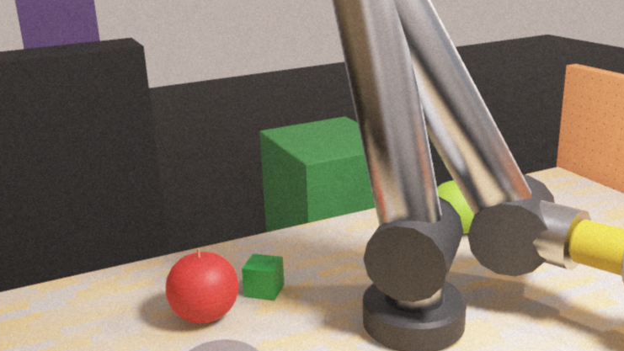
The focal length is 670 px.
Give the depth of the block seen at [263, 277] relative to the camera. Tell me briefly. 76.2 cm, roughly.
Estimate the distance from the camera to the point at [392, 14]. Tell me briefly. The point at [392, 14] sits about 59.1 cm away.
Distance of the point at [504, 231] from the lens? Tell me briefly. It's about 68.5 cm away.
